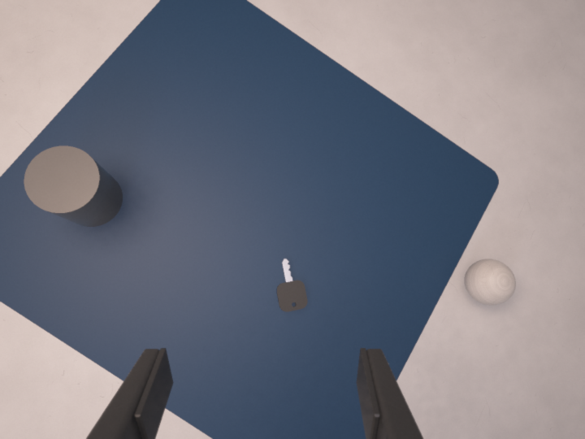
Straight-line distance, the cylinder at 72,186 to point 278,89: 20.8cm.
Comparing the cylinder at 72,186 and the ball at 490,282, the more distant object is the ball.
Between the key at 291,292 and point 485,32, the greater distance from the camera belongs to point 485,32.
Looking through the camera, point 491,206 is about 39.8cm away.
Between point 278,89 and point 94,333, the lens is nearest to point 94,333.
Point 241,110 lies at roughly 37.4cm from the camera.
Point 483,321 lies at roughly 37.4cm from the camera.
